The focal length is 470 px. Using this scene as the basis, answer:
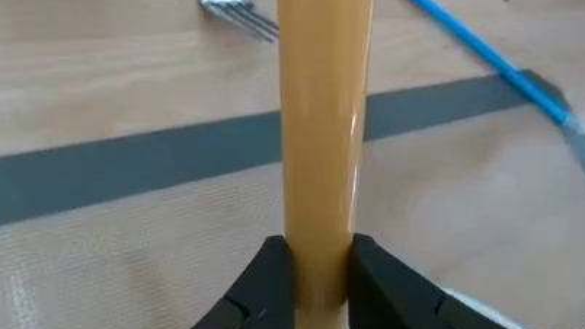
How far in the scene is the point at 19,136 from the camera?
0.167m

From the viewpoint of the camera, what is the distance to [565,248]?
265mm

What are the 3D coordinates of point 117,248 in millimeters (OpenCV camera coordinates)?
(-63, 30, 165)

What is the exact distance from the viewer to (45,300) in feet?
0.485

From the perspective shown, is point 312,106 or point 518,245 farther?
point 518,245

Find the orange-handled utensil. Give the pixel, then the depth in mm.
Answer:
(322, 93), 82 mm

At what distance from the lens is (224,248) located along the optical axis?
0.182 m

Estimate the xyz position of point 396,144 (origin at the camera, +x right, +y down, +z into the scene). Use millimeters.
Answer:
(53, -10, 244)

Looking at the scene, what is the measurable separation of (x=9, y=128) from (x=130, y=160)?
44 mm

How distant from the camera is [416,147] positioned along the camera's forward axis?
0.818 feet

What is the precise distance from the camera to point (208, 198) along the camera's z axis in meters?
0.188

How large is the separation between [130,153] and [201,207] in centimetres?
3.5

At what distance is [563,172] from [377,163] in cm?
13.8

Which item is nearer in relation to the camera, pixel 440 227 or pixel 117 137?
pixel 117 137

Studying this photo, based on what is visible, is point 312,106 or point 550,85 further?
point 550,85

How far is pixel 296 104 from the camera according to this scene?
0.084 meters

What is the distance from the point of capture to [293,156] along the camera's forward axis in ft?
0.291
